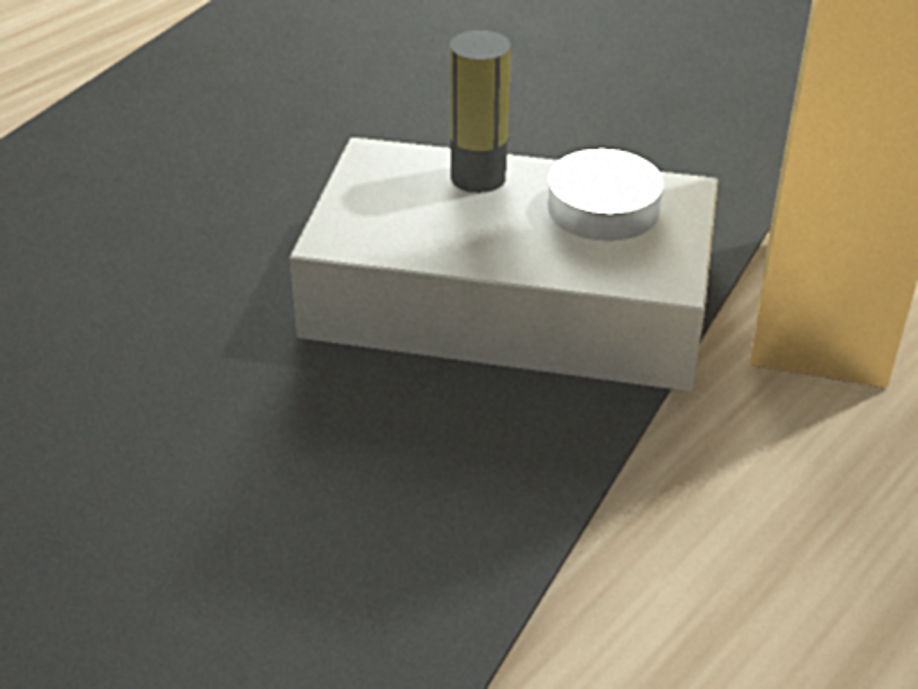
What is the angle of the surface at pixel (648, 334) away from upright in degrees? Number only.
0

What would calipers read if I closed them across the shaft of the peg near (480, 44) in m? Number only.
0.014

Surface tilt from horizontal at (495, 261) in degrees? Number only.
0

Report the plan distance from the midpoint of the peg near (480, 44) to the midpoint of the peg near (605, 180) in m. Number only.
0.033

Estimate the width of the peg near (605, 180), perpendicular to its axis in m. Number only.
0.027

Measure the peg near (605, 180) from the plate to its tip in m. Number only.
0.008

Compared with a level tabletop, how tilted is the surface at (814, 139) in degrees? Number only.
90

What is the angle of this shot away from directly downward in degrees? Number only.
50

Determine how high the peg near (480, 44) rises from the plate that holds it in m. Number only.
0.036

